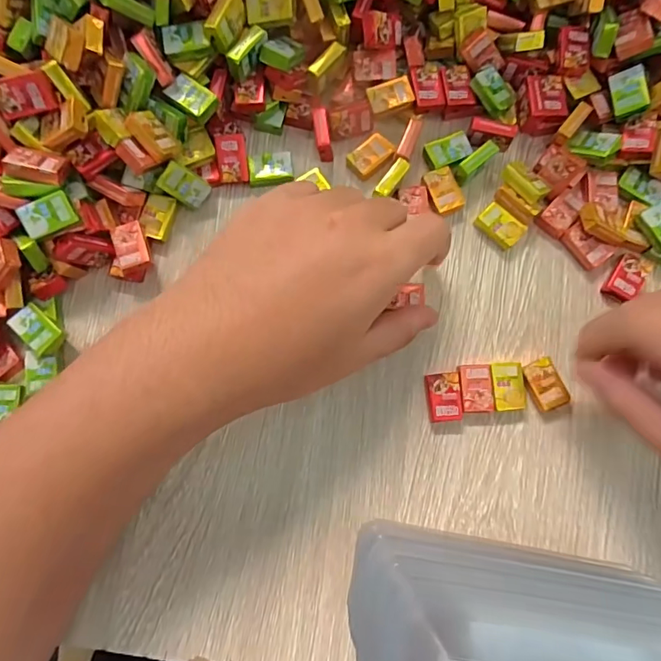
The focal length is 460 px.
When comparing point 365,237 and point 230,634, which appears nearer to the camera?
point 365,237

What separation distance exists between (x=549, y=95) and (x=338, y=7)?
0.131 m

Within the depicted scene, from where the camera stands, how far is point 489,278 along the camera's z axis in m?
0.267

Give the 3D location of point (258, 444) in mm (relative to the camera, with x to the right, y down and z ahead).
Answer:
(-39, 62, 251)

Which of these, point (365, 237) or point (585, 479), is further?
point (585, 479)

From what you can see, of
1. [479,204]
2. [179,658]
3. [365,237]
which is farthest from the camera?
[479,204]

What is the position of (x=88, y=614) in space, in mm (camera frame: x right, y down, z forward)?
(-124, 146, 237)

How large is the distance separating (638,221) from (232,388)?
0.244 meters

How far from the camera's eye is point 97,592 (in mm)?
239

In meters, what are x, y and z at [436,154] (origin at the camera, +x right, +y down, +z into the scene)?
(0.062, -0.103, 0.270)

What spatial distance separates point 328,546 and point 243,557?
4.5cm

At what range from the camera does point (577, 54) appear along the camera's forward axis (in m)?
0.265

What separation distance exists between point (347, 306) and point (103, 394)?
0.326ft

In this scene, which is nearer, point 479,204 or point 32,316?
point 32,316

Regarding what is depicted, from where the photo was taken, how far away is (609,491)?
244 millimetres

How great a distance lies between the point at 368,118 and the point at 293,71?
49 millimetres

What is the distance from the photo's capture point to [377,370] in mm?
256

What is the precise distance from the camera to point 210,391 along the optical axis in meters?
0.174

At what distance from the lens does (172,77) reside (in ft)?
0.823

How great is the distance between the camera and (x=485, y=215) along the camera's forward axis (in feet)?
0.874

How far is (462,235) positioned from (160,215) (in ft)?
0.576

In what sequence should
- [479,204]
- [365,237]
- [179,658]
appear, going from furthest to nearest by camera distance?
[479,204] → [179,658] → [365,237]

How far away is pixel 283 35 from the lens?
0.864ft
